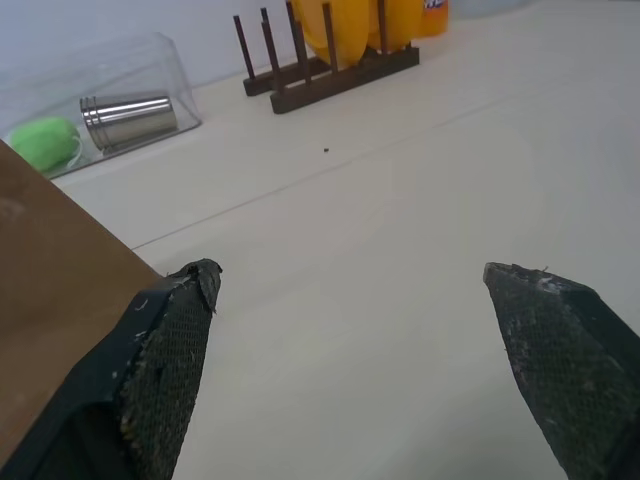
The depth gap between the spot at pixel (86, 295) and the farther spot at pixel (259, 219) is 4.6 inches.
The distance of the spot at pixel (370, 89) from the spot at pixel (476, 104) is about 5.2 inches.
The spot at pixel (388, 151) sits 13.3 inches from the camera.
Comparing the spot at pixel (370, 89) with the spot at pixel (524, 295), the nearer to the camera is the spot at pixel (524, 295).
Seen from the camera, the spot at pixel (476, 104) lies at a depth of 14.8 inches.
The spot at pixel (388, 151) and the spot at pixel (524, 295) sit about 10.6 inches from each other.
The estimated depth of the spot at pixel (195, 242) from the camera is 11.3 inches.
